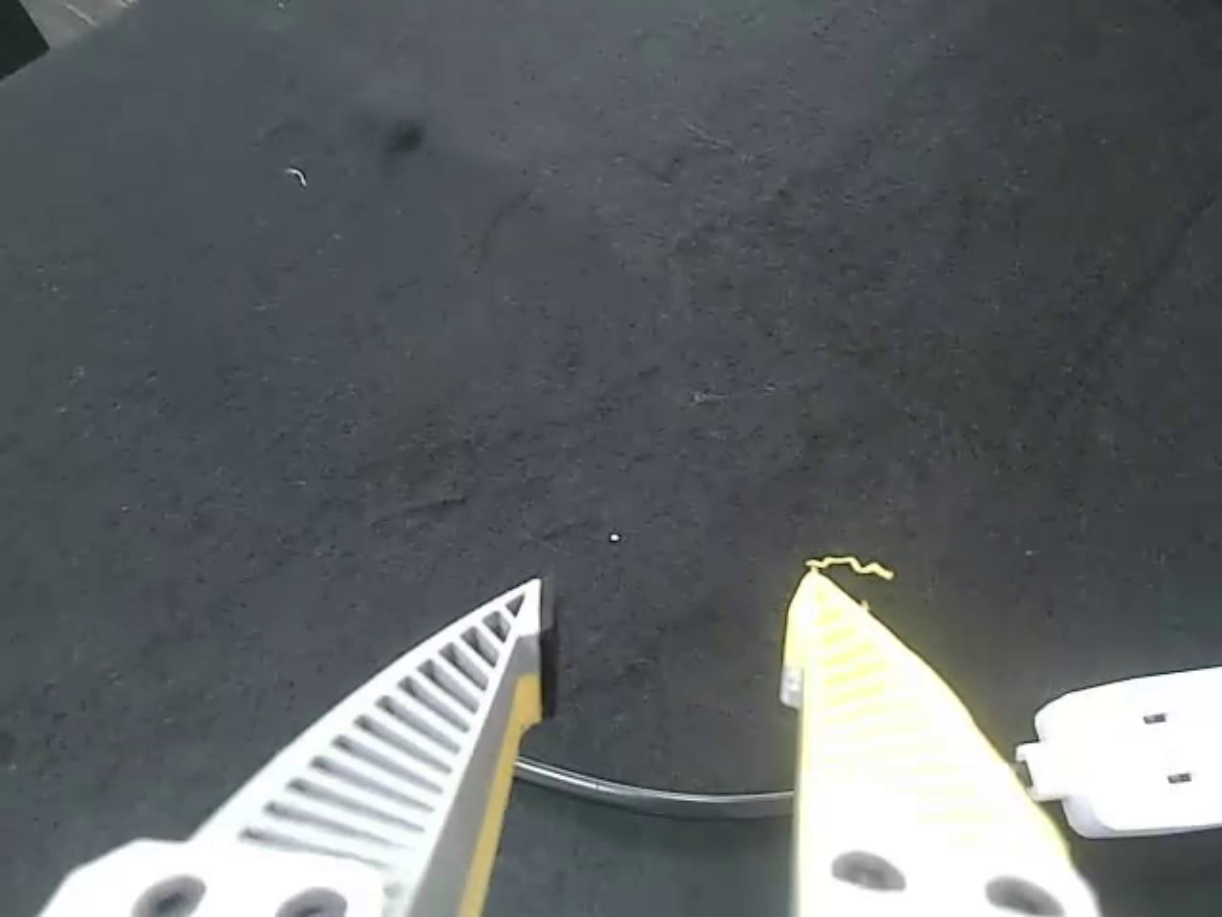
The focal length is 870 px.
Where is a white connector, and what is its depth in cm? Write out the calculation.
Position in the image: (1127, 753)
Opposite edges: (1116, 682), (1126, 835)
Span in pixels = √((1126 - 1116)² + (835 - 682)²) = 153 px
True span ≈ 3.0 cm
Depth = focal length × true span / span in pixels = 870 × 3.0 / 153 = 17.1 cm
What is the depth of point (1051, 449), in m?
0.232
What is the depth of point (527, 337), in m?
0.261
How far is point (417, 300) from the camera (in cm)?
27.0
